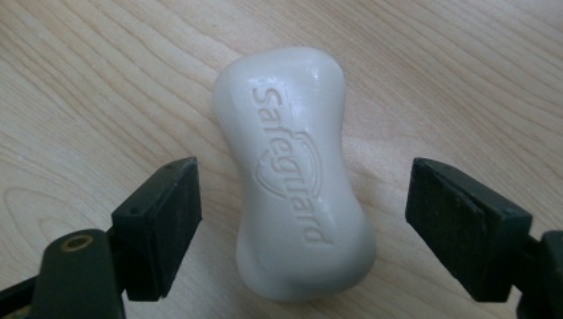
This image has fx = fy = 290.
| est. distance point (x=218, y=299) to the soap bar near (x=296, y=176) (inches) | 3 |
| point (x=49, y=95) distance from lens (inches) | 5 |
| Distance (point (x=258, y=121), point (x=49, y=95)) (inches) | 4 |
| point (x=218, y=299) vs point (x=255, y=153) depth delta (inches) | 1 |
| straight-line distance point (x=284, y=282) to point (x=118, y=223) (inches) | 2 |
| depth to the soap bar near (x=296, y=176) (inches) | 4 |
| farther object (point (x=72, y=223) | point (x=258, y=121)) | point (x=72, y=223) |
